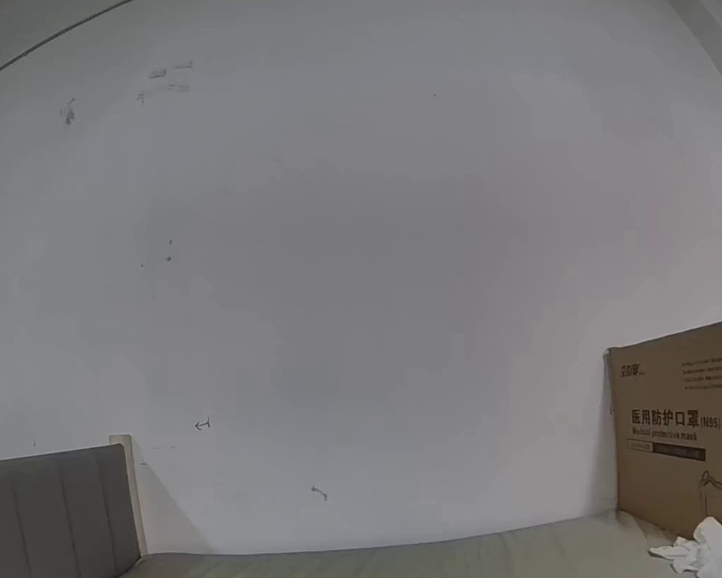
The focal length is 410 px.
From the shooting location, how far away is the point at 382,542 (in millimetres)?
967

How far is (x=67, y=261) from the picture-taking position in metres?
1.25

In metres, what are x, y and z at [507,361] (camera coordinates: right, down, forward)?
(0.425, 0.193, 1.109)

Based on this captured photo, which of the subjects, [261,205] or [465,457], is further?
[261,205]

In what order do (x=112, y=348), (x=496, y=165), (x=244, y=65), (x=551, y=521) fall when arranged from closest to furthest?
(x=551, y=521) < (x=112, y=348) < (x=496, y=165) < (x=244, y=65)

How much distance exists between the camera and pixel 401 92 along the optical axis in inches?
54.56

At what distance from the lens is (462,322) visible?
3.751ft

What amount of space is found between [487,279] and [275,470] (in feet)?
2.73

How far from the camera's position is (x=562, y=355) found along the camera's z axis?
1111 mm

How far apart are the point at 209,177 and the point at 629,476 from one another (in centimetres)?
162.7

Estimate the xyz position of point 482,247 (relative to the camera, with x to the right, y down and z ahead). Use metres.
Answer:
(0.365, -0.135, 1.208)

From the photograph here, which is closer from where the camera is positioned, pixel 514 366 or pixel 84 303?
pixel 514 366

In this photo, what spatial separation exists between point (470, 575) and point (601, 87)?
5.942ft

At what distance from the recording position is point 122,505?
89.0 centimetres

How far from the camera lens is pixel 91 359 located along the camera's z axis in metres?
1.14

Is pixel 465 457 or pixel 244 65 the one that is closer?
pixel 465 457

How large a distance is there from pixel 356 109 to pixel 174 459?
129.8cm

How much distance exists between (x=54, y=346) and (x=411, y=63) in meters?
1.66

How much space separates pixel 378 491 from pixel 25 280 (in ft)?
5.01

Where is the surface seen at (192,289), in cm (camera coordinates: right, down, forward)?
(-51.8, -1.4, 119.3)

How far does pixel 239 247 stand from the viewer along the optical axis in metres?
1.23

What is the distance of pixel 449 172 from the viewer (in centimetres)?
128.4

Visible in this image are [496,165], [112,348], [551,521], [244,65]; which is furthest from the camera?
[244,65]
